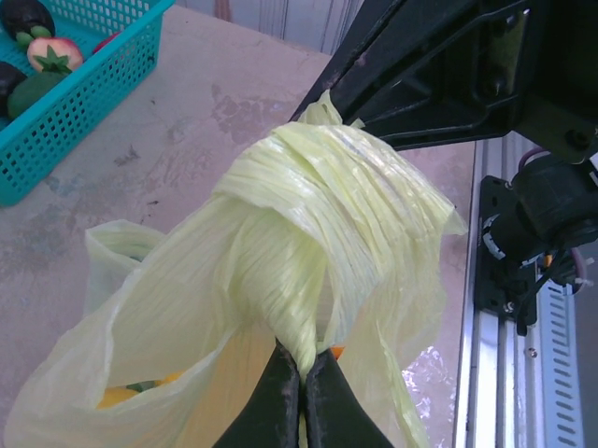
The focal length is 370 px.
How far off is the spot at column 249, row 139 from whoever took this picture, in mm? I'd estimate 487 mm.
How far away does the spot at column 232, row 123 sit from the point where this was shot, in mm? Maybe 495 mm.
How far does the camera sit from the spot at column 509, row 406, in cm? Roughly 36.5 cm.
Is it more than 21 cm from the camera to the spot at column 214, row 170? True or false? True.
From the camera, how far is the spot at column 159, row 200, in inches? That's 16.6 in.
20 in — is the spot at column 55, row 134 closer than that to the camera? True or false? True.
